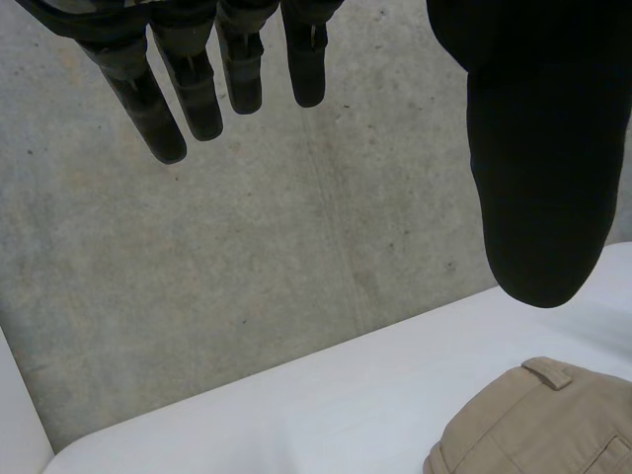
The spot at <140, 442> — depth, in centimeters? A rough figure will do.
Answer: Close to 59 centimeters.
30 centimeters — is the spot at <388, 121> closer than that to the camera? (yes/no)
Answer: No
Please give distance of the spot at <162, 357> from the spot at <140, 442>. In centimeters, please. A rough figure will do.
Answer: Somewhere around 14 centimeters.
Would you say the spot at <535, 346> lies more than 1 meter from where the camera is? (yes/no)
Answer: No
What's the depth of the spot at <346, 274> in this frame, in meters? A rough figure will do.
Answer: Maybe 0.74 meters.
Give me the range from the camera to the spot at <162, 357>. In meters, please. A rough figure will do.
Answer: Its depth is about 0.67 meters.
